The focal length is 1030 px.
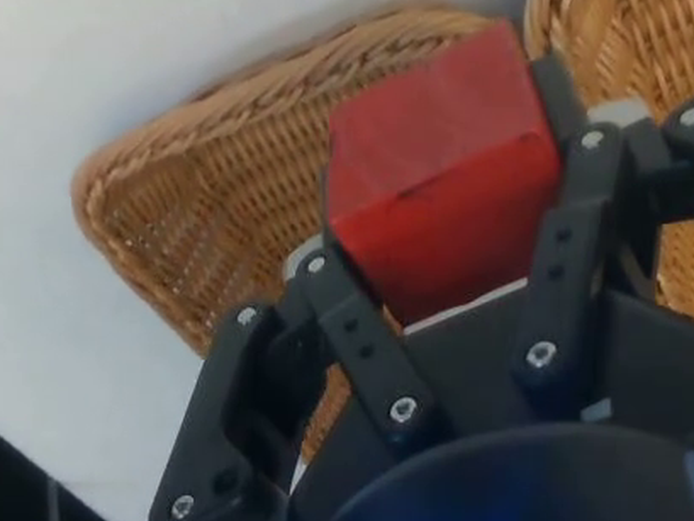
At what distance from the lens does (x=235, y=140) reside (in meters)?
0.460

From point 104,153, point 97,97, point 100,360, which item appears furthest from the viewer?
point 100,360

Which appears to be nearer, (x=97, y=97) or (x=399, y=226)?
(x=399, y=226)

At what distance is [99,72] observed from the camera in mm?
453

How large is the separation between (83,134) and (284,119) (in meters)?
0.097

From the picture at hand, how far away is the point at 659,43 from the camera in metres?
0.412

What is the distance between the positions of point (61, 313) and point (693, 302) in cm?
32.7

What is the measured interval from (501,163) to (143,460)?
530 mm

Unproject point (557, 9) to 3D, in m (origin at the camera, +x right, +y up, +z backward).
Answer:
(0.069, 0.083, -0.347)

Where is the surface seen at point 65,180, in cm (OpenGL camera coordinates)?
(-13.6, 3.8, -49.8)

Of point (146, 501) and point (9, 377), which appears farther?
point (146, 501)

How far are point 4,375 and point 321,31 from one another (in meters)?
0.308

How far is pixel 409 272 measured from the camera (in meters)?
0.194

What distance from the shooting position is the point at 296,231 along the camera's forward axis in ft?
1.633

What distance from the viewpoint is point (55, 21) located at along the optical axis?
43.7cm

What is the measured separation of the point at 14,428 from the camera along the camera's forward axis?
64.6cm

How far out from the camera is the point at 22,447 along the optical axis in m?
0.659

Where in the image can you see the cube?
(431, 160)
